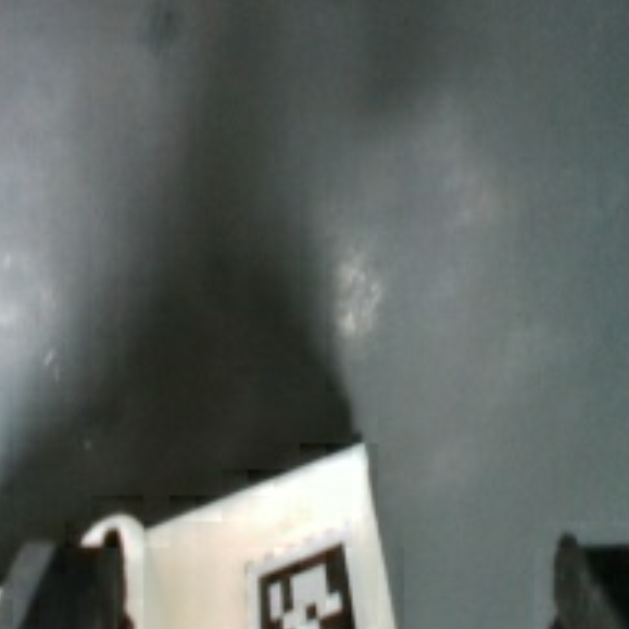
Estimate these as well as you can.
Depth to the tag seen at (x=301, y=585), please.
1) 8.0 cm
2) 11.3 cm

2

What's the length of the vector from the tag seen at (x=301, y=585) to the spot at (x=53, y=210)?
1) 16.6 cm
2) 25.8 cm
3) 6.9 cm
4) 10.7 cm

3

If you measured straight from the spot at (x=8, y=187) to the spot at (x=490, y=102) with a ruler, what would you get?
1) 5.0 cm
2) 2.5 cm
3) 1.2 cm
4) 10.2 cm

4

Say which is more distant from the camera: the spot at (x=307, y=461) or the spot at (x=53, y=210).
1) the spot at (x=307, y=461)
2) the spot at (x=53, y=210)

1

What's the straight distance from the spot at (x=347, y=575) over to the spot at (x=154, y=366)?
1) 2.8 cm
2) 5.2 cm

2

How far back from the lens is the spot at (x=154, y=366)?
1) 7.7 cm
2) 4.9 cm
3) 12.2 cm
4) 19.3 cm

3

Range to the spot at (x=8, y=187)?
1) 10.5 cm
2) 39.9 cm
3) 20.4 cm
4) 5.4 cm

1

Find the distance between the spot at (x=259, y=369) and the camera.
1) 30.5 cm
2) 19.6 cm
3) 12.6 cm
4) 47.5 cm

3

